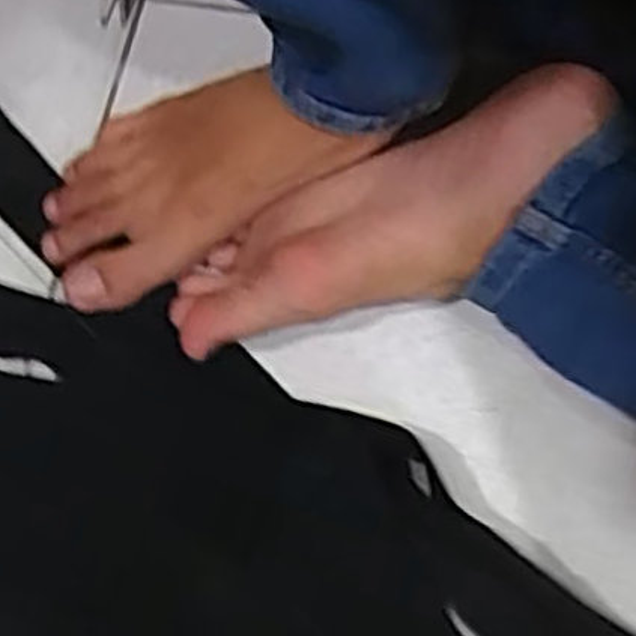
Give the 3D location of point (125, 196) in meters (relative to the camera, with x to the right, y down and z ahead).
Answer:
(-0.100, -0.063, 0.521)

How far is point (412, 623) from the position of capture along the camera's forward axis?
460 mm

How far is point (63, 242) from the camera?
0.522m

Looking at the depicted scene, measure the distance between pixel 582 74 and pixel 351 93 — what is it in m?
0.111

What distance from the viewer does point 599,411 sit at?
50.0 centimetres

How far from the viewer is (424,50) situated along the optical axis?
17.60 inches

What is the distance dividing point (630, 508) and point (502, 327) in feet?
0.339

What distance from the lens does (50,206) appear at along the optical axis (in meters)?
0.532

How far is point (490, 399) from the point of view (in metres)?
0.504

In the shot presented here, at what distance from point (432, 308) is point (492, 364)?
4.1cm

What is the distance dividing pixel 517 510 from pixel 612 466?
0.165 feet

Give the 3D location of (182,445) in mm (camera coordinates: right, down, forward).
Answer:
(-65, 61, 488)

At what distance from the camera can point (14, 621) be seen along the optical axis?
46.5cm

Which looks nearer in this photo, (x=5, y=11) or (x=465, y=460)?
(x=465, y=460)

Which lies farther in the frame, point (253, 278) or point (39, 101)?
point (39, 101)

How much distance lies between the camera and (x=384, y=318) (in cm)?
52.0

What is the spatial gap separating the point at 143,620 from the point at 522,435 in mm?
197

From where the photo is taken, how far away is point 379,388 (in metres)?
0.510

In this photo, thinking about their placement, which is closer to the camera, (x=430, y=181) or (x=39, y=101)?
(x=430, y=181)

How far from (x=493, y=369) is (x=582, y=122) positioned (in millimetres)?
127

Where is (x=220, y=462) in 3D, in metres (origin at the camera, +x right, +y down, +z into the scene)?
(-0.046, 0.068, 0.481)
